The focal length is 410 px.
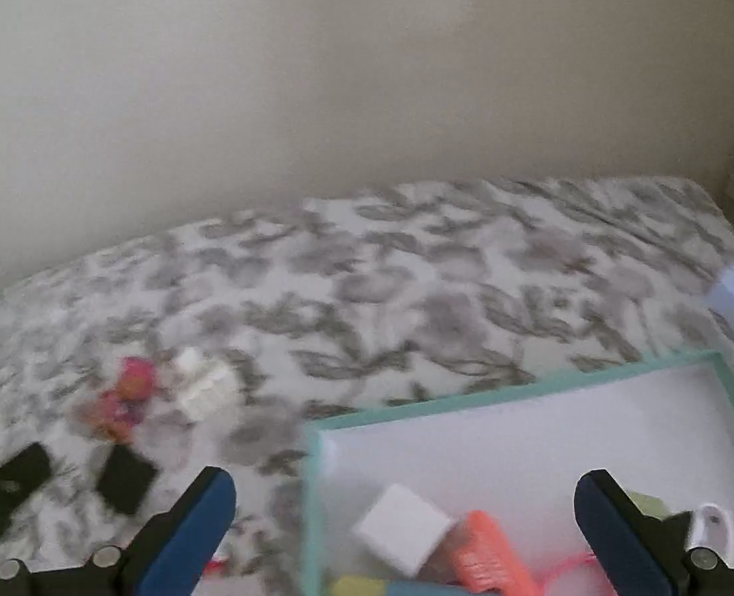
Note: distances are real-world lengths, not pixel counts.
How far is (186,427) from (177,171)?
36.7 centimetres

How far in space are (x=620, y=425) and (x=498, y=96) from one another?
0.367 metres

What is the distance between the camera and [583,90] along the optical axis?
1.249ft

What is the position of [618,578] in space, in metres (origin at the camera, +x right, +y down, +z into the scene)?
(0.056, 0.062, 0.062)

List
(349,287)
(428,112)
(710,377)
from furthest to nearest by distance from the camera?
(428,112), (349,287), (710,377)

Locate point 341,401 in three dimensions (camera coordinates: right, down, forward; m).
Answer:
(-0.019, 0.075, 0.288)

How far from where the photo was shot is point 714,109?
33.9 cm

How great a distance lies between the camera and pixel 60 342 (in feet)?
1.451

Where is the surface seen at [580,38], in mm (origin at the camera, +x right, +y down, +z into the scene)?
(222, -297, 337)

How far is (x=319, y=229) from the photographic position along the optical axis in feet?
1.430

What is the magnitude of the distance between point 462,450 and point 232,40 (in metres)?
0.474

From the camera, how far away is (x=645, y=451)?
20.5 cm

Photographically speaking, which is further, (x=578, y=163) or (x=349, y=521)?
(x=578, y=163)

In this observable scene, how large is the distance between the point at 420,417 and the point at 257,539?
0.457 ft

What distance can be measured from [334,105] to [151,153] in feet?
0.871

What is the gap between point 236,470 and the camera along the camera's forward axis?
0.269 metres

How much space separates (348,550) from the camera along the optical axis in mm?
212

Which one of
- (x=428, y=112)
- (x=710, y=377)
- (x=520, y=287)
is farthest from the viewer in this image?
(x=428, y=112)

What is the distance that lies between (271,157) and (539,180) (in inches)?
12.77

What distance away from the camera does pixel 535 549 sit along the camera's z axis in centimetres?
18.7

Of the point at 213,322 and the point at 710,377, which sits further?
the point at 213,322

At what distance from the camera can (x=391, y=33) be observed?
1.224ft

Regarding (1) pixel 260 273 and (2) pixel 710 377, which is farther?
(1) pixel 260 273
